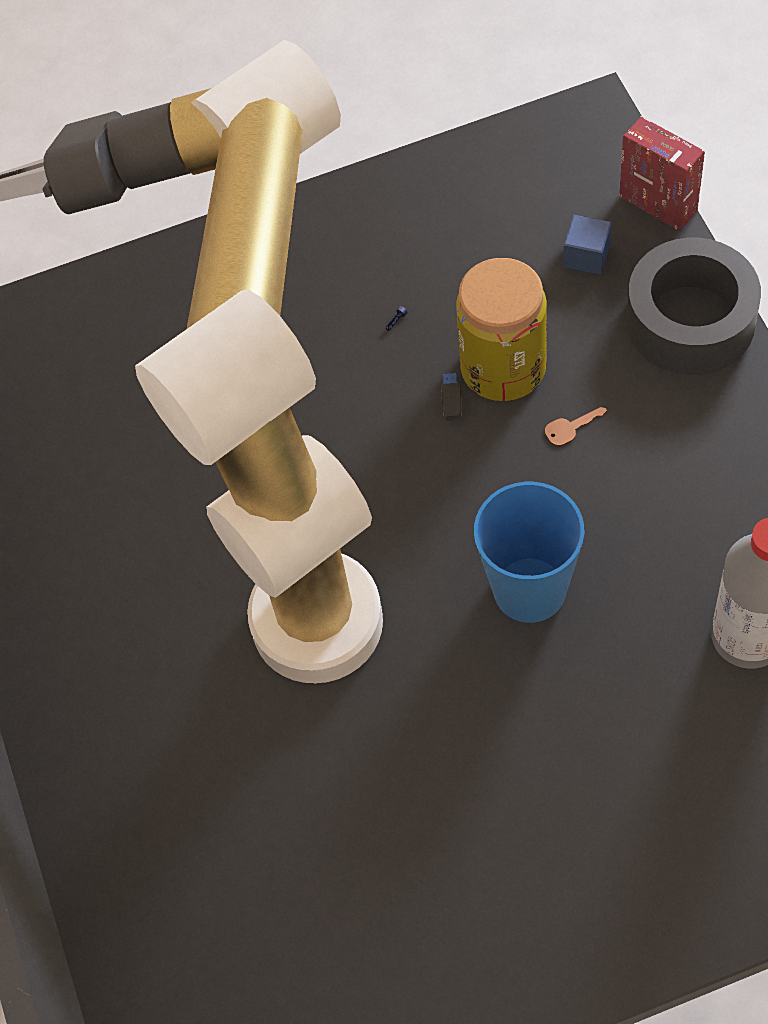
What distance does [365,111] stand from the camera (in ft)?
9.034

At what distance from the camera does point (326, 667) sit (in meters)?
1.435

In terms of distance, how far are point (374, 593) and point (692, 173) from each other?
1.581ft

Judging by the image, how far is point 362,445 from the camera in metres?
1.567

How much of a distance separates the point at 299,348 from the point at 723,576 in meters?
0.394

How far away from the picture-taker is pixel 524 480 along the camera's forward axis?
1.538 m

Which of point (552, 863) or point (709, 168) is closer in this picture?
point (552, 863)

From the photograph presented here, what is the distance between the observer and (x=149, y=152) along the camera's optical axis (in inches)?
56.51

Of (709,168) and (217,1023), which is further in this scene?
(709,168)

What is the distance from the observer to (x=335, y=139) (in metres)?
2.732

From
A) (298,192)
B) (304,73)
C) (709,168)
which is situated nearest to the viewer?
(304,73)

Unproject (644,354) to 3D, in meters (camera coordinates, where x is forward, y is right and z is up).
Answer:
(1.583, 0.232, 0.140)

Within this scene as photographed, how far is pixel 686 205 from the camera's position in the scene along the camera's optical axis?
1.622m

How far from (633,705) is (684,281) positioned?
41.2 centimetres

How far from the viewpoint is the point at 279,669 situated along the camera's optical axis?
1455 millimetres

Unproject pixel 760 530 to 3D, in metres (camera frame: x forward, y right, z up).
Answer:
(1.302, 0.275, -0.014)

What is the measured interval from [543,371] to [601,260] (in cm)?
12.5
